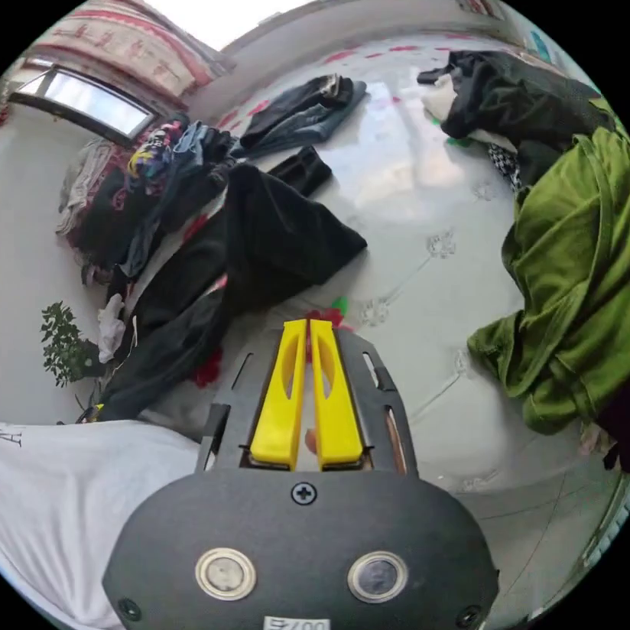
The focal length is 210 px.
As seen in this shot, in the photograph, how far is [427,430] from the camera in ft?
0.61

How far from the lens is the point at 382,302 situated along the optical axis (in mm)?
245

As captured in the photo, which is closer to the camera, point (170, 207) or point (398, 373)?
point (398, 373)

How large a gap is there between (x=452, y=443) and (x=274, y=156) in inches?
26.31

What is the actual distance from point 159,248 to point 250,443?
966 mm

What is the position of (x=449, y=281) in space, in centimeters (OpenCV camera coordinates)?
(15.2, -3.8, 21.5)

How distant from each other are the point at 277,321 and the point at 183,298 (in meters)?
0.29

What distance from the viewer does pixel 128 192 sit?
1.401 feet

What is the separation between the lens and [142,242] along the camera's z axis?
0.69 meters

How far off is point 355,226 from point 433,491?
30.5 centimetres

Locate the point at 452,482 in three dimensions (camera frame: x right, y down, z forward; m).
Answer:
(0.148, 0.169, 0.154)

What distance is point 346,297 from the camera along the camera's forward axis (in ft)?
0.88

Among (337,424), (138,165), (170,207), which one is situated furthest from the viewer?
(170,207)

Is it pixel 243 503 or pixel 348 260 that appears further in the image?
pixel 348 260

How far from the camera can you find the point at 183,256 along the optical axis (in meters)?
0.49

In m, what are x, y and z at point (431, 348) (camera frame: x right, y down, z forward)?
(0.123, 0.033, 0.207)

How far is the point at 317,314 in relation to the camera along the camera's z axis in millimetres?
284

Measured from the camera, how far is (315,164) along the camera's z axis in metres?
0.34

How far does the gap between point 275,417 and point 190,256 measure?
1.760 feet

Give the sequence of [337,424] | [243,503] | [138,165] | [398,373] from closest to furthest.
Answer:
1. [243,503]
2. [337,424]
3. [398,373]
4. [138,165]

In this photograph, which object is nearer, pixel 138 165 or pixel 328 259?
pixel 328 259

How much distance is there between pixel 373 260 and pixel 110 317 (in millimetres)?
1087

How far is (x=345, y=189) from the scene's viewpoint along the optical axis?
0.32 m
